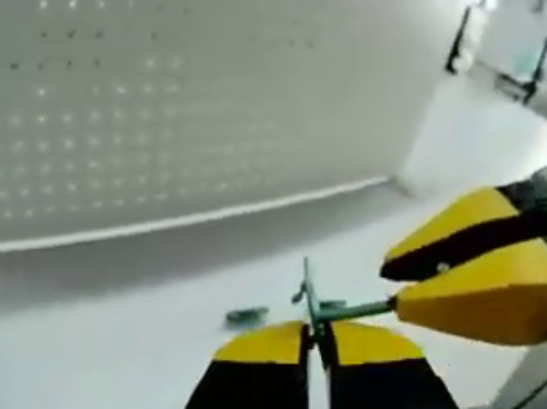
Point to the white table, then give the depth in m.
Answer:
[17, 332], 0.288 m

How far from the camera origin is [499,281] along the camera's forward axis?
3.31 inches

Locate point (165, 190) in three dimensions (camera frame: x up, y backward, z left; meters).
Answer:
(0.014, -0.427, 0.124)

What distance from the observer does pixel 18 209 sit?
1.107ft

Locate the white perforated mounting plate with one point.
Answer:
(143, 62)

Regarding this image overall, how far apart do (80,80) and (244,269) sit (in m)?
0.265

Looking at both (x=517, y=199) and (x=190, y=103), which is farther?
(x=190, y=103)

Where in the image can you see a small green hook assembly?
(309,301)

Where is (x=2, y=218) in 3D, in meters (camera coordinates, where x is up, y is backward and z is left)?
(-0.028, -0.332, 0.285)

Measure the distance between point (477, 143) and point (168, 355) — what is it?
0.974 metres

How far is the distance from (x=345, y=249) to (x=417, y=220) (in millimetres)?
167

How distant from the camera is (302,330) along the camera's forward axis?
0.103 m

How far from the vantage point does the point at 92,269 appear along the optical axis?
378 mm

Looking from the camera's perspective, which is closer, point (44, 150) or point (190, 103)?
point (44, 150)

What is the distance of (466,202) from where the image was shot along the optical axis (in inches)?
4.58

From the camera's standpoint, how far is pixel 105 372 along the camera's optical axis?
293 mm

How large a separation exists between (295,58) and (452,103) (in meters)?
1.079

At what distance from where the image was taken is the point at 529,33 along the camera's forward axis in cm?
373.8

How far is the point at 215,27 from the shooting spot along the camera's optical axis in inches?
13.13
